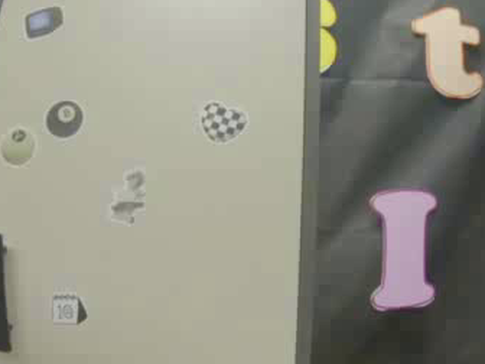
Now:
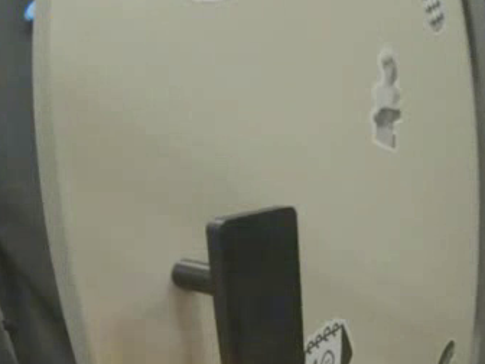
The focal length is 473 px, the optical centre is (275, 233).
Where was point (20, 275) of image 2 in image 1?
out of view
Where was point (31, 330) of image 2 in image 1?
out of view
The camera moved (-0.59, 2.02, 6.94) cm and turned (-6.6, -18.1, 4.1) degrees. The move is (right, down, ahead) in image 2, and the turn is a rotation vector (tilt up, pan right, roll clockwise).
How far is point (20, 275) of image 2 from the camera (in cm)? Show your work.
In image 1: out of view, so can't triangulate
Estimated depth ≈ 106.3 cm
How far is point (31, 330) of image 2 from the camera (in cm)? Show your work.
In image 1: out of view, so can't triangulate
Estimated depth ≈ 108.8 cm
